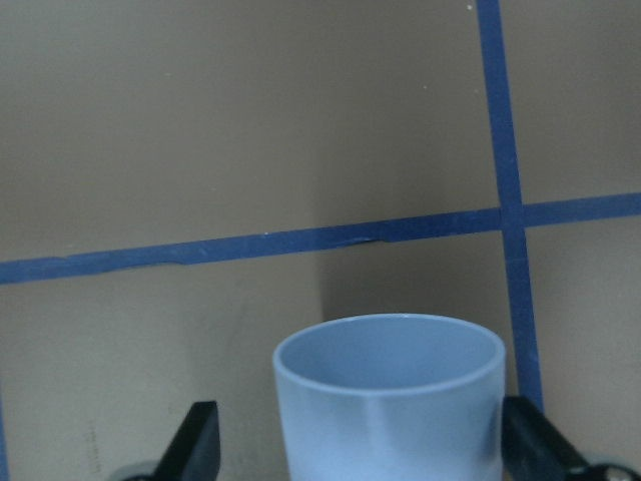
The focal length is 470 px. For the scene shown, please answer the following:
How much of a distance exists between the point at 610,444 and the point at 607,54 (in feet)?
0.56

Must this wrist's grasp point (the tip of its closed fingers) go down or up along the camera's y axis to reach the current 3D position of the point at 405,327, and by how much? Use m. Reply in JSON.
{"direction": "up", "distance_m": 0.025}

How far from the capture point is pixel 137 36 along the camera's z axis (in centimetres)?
20.6

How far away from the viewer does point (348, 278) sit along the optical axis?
0.675 ft

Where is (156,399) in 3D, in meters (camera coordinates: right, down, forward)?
(-0.074, 0.070, 0.207)

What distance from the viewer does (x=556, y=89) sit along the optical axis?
0.20 m

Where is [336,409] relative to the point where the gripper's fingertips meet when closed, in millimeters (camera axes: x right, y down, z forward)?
(-8, -10, -27)

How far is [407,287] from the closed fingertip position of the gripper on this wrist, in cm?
6.4

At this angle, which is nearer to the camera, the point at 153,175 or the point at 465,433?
the point at 465,433

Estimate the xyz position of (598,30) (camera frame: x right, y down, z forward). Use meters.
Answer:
(0.120, -0.092, 0.201)

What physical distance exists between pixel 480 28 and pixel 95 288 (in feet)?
0.67

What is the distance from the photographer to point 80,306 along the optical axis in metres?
0.21

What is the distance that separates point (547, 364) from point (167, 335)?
6.65 inches

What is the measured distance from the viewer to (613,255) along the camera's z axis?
8.05 inches

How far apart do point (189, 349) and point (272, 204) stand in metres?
0.07

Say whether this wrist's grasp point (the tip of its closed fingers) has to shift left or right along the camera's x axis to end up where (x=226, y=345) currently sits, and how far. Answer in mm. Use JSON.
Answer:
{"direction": "left", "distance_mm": 54}

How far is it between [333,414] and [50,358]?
0.476 feet

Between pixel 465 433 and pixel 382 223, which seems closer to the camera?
pixel 465 433

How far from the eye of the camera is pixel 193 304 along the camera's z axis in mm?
207

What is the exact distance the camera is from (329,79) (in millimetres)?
203

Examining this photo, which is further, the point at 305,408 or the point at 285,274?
the point at 285,274

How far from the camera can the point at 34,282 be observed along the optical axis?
0.681 ft

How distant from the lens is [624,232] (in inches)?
8.04

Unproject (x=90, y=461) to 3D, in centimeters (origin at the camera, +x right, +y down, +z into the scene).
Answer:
(-10.4, 9.8, 20.8)

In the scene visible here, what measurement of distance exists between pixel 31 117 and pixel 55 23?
44 mm
